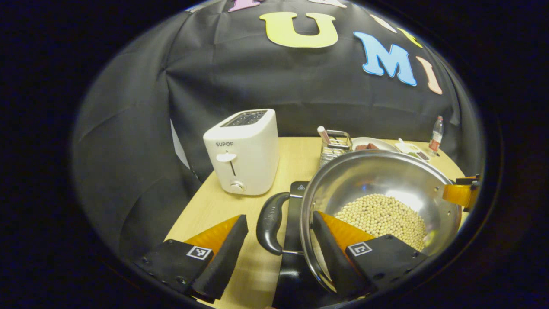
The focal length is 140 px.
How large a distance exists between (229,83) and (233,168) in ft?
1.499

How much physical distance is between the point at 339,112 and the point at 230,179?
0.519m

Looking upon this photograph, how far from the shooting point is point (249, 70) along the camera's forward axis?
472 mm

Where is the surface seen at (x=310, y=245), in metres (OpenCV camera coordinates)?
(0.033, 0.094, 0.098)

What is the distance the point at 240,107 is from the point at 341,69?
0.482 metres

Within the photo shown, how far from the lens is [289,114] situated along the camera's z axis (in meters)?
0.568

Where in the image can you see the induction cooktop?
(294, 241)

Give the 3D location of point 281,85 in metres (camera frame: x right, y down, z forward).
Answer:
(0.029, -0.317, 0.500)

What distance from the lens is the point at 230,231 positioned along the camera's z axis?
0.096 meters

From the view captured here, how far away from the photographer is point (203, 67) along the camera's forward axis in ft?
1.521

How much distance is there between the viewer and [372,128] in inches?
21.04

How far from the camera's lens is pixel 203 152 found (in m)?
0.739

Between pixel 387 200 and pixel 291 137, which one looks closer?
pixel 387 200

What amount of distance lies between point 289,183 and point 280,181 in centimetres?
2.7

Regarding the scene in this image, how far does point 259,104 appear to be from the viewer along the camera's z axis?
21.87 inches

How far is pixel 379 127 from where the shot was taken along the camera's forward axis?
0.523 metres

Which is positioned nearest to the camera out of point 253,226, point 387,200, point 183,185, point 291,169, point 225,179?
point 387,200

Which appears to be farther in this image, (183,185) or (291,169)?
(183,185)
